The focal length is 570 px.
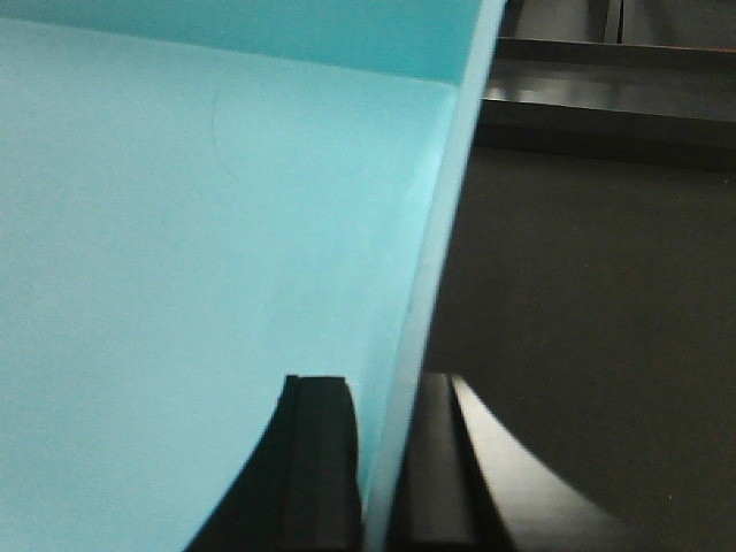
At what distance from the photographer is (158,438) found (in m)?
0.18

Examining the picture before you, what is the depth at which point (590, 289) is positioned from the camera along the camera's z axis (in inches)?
25.04

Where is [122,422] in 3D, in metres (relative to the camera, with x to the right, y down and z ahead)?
(-0.076, 0.051, 0.180)

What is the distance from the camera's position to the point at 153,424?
7.05 inches

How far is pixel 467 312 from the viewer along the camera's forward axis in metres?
0.64

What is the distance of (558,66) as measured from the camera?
96.3cm

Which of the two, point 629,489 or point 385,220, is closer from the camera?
point 385,220

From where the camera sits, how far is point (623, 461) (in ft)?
1.62

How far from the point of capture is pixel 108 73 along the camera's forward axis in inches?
8.84

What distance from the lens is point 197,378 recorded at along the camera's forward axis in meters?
0.18

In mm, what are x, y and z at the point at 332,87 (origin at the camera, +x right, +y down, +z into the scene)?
(-12, -65, 214)

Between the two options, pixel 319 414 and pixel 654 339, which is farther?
pixel 654 339

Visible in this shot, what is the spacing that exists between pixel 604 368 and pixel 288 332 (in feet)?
1.53

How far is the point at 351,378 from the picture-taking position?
17.1 cm

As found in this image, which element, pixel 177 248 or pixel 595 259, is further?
pixel 595 259

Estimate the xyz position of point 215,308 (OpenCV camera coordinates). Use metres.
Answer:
(-0.050, 0.017, 0.190)

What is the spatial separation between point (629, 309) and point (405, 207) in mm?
508

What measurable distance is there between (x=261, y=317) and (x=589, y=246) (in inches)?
23.16

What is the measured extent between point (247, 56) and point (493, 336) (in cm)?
45.5

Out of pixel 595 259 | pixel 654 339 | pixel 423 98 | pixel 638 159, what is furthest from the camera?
pixel 638 159

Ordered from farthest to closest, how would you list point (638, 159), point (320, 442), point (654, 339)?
point (638, 159) > point (654, 339) > point (320, 442)

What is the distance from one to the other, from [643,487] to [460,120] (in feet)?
1.52

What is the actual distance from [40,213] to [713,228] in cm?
72.4
